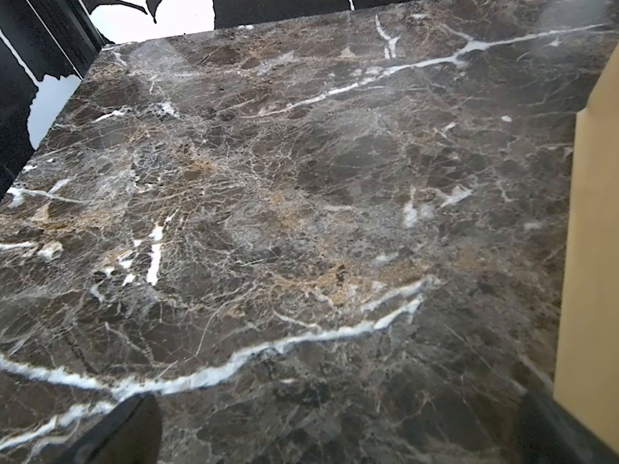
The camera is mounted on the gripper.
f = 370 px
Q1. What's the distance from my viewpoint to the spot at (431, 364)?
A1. The depth is 16.1 centimeters.

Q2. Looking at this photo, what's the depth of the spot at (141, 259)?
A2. About 22.7 centimeters from the camera.

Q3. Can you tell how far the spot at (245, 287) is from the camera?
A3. Somewhere near 20.2 centimeters.

